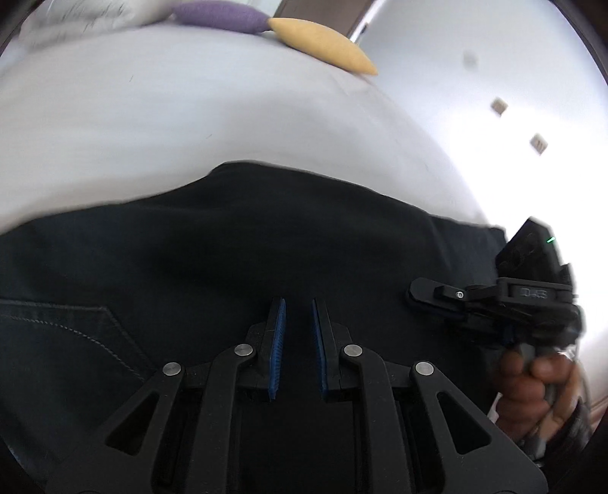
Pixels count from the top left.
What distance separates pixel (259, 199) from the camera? 6.1 in
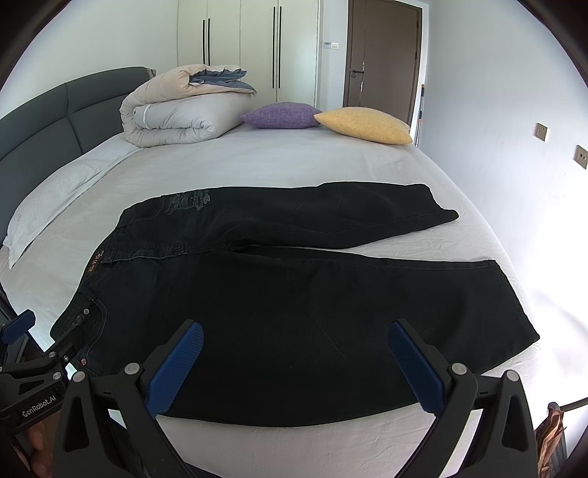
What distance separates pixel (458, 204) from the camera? 18.6 in
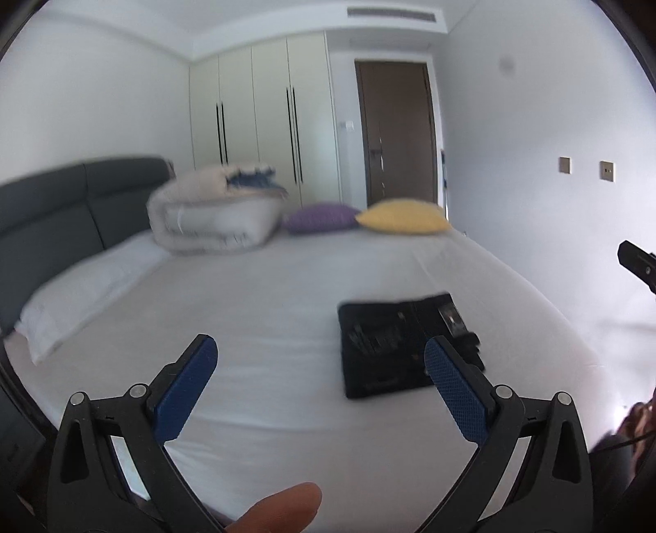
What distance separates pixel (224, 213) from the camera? 47.6 in
